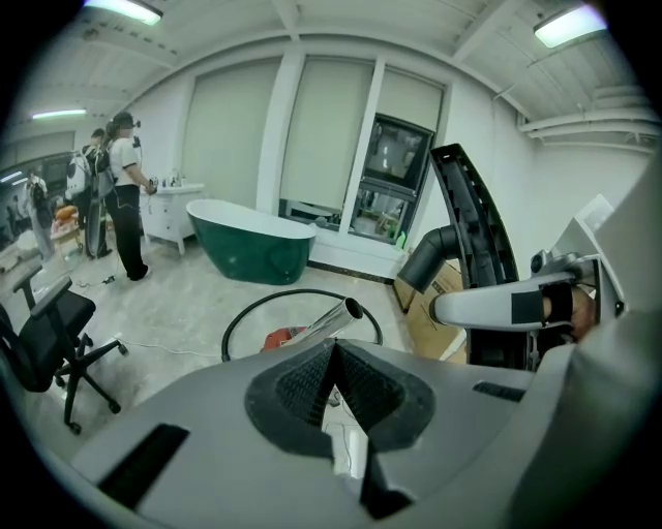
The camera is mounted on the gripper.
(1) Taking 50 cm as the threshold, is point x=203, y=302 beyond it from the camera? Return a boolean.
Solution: true
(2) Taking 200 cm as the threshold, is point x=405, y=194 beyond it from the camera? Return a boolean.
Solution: false
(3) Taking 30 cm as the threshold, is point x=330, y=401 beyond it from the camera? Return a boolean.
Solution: true
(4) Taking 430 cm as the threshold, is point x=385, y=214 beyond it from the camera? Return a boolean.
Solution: false
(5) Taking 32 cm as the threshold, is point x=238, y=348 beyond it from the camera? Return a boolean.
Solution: true
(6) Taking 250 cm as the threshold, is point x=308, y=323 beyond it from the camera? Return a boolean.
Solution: false
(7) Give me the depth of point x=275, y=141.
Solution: 131.0 cm
